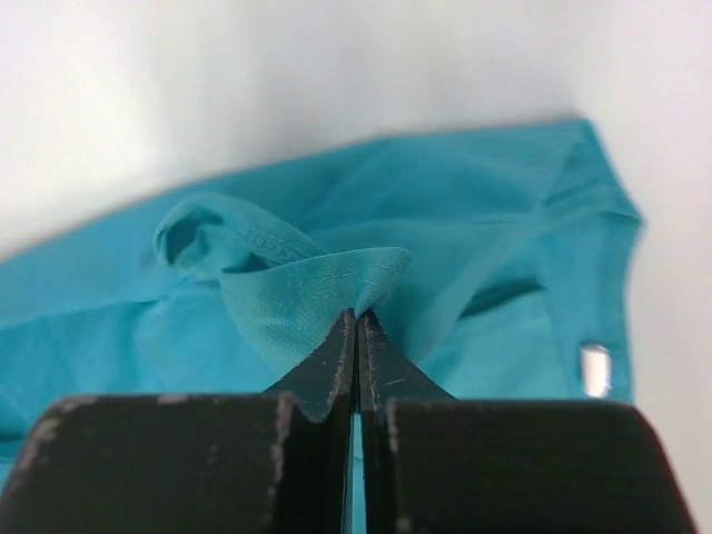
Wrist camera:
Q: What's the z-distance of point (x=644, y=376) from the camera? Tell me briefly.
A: Close to 24.2 cm.
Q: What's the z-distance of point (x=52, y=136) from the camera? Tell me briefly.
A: Close to 27.6 cm.
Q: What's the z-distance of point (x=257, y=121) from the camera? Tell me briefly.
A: Close to 24.5 cm.
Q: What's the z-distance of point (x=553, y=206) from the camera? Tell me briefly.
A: Close to 22.9 cm.
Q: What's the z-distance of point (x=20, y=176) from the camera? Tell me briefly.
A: Close to 28.6 cm.
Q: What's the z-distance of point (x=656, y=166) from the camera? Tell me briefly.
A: Close to 21.5 cm.
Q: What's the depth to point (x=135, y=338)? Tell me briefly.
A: Maybe 28.6 cm.
